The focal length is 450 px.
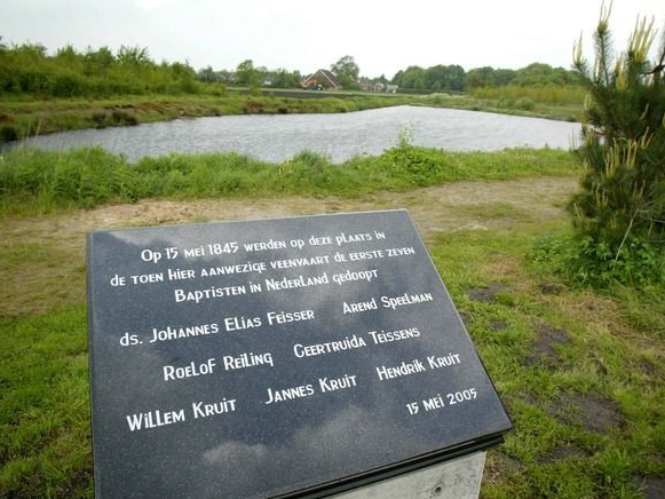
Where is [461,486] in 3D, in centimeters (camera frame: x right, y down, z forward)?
(57, 104, 193)

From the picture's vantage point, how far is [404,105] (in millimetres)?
42660

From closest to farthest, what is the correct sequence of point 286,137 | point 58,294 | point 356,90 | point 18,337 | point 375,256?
1. point 375,256
2. point 18,337
3. point 58,294
4. point 286,137
5. point 356,90

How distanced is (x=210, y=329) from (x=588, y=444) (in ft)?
7.73

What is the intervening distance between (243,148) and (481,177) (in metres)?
8.08

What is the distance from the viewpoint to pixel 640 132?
171 inches

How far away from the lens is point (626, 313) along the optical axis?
3.96 meters

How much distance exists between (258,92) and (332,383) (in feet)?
130

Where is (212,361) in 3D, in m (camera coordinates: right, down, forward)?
(-0.43, 0.40, 1.61)

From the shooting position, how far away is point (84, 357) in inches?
136

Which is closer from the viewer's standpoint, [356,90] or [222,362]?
[222,362]

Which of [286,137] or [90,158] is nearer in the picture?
[90,158]

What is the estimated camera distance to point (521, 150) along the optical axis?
45.5 feet

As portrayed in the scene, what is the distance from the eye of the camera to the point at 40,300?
14.2 feet

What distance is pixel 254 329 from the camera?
172 cm

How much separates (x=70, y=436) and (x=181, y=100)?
3131 centimetres

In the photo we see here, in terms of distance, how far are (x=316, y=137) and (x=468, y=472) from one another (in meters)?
16.6

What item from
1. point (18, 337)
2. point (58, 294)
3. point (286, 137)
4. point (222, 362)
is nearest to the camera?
point (222, 362)

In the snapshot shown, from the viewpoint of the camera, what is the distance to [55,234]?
237 inches

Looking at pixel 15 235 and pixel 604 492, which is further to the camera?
pixel 15 235

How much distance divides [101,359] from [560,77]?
6171 centimetres

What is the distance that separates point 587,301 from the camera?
4.23 metres

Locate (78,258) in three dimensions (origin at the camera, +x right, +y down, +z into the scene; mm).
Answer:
(-2925, 99, 5301)
